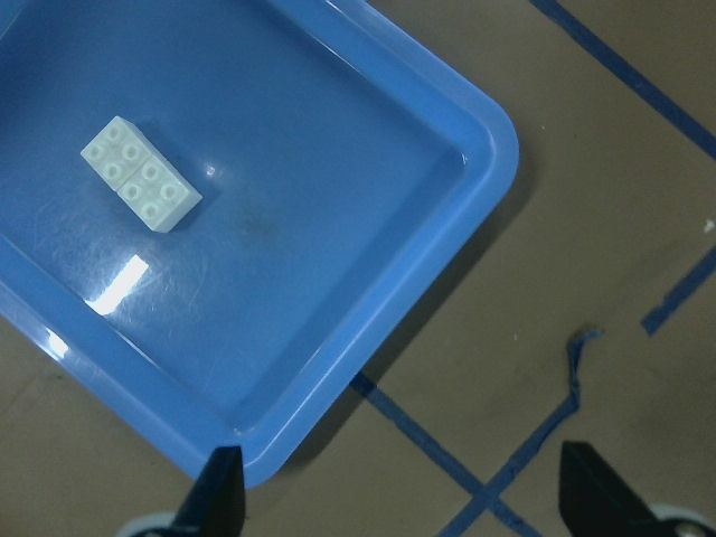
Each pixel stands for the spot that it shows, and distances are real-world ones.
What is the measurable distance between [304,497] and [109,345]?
0.150 m

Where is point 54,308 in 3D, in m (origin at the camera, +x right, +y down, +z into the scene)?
(-0.185, 0.024, 0.314)

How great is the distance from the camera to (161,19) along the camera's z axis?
322mm

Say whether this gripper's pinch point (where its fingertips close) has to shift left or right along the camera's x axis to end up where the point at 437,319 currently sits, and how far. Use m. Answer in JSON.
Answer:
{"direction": "right", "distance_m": 0.034}

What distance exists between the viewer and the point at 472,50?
30.6 centimetres

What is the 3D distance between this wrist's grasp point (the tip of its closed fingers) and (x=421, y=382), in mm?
150

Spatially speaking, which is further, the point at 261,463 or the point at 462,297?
the point at 462,297

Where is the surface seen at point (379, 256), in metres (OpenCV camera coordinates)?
(0.012, -0.007, 0.308)

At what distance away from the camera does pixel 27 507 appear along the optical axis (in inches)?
13.01

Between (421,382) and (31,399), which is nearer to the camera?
(421,382)

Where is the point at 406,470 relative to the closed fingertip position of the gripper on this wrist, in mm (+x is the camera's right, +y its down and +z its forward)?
(16, 62, 148)

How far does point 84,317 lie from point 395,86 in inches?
9.23

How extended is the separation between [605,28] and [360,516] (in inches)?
12.60

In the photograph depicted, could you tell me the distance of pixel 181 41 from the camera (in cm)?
32.1

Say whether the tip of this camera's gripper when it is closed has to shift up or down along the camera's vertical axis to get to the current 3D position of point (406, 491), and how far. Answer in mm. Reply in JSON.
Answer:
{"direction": "down", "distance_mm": 75}

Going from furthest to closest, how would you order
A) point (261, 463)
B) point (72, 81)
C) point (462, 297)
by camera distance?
point (72, 81) → point (462, 297) → point (261, 463)

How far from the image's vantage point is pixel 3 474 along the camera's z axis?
0.332 meters

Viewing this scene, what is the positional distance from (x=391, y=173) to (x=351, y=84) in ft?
0.193

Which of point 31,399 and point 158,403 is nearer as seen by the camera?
point 158,403

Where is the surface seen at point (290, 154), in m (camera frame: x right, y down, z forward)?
(-0.042, -0.069, 0.314)

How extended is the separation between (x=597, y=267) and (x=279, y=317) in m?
0.189

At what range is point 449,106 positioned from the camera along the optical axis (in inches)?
11.09

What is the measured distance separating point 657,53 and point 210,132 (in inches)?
10.47

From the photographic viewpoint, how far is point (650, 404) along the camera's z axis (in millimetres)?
297

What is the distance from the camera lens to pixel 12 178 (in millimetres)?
331

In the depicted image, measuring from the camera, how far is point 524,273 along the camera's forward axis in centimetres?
30.3

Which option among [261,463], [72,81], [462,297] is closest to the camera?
[261,463]
